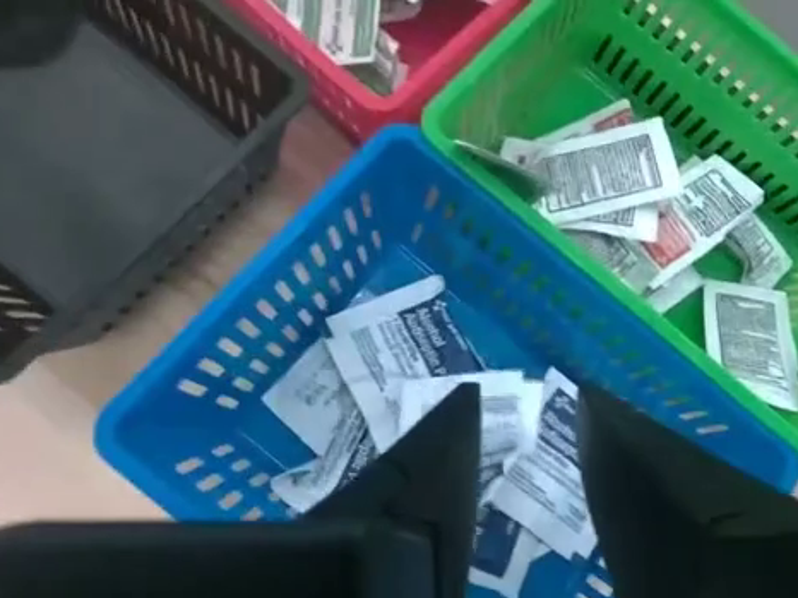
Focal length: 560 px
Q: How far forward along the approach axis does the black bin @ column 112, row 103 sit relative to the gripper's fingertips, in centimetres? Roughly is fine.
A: 11cm.
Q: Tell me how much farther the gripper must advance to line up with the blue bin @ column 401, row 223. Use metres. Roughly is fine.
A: 0.09m.
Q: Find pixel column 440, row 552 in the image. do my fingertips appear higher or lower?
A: Higher.
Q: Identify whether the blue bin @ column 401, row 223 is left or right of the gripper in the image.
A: Left.
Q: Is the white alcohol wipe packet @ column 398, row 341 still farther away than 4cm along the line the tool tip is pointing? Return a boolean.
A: True
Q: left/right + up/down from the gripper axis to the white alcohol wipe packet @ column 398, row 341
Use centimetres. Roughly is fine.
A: 4cm to the left / 2cm down.
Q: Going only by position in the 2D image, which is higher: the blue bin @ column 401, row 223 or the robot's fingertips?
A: The blue bin @ column 401, row 223.
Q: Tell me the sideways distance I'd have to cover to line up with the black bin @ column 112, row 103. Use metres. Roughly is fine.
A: 0.14m to the left.
